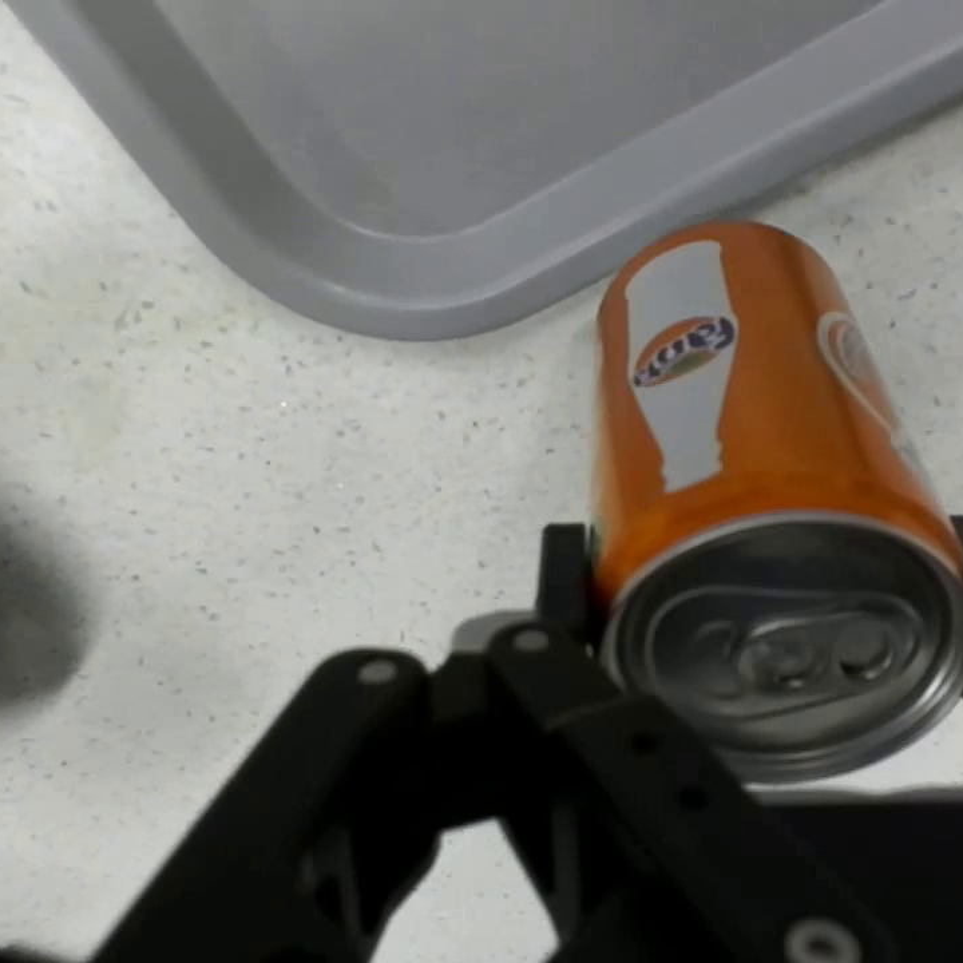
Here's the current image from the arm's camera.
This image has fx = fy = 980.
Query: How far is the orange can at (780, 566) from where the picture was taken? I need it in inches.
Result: roughly 5.5 inches
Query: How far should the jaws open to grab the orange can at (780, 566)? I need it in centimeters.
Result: roughly 5.3 centimeters
